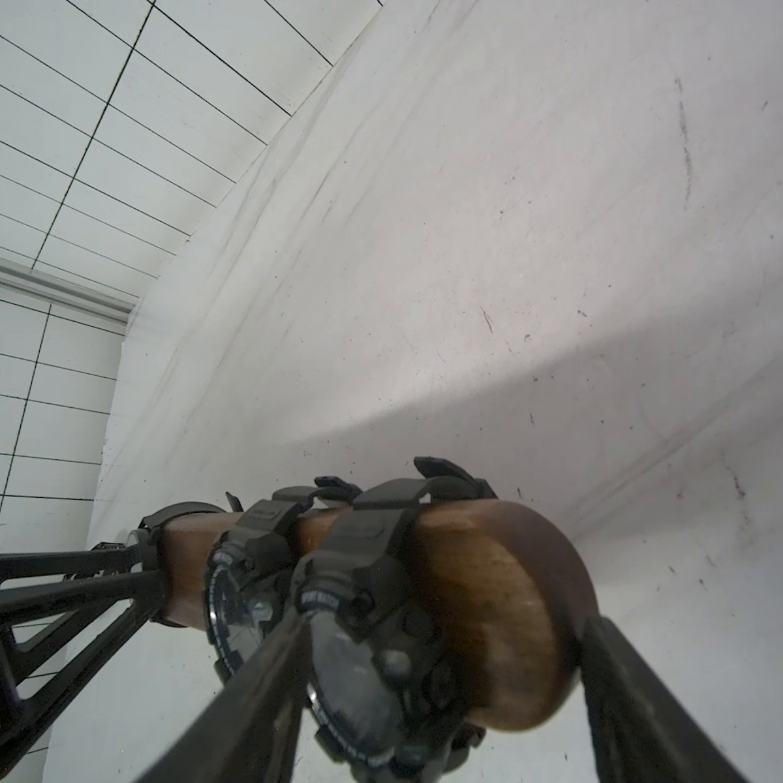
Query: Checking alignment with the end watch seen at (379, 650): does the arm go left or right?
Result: Left.
